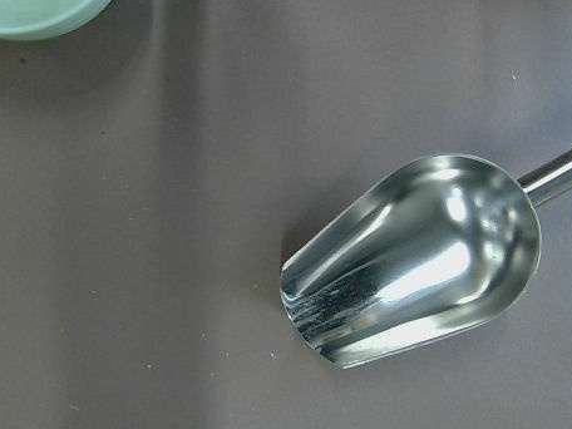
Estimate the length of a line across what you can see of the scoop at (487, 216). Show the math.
Real span ≈ 8.5 cm
Edge pixels: (466, 154), (516, 300)
Span in the image = √((516 - 466)² + (300 - 154)²) = 154 px
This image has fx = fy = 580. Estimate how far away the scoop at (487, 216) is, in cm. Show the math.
Distance from the camera = focal length × real span / span in the image = 580 × 8.5 / 154 = 32.0 cm
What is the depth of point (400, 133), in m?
0.355
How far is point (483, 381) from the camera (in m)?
0.352
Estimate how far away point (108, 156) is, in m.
0.353
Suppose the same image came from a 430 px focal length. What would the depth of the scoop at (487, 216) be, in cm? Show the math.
Distance from the camera = focal length × real span / span in the image = 430 × 8.5 / 154 = 23.7 cm
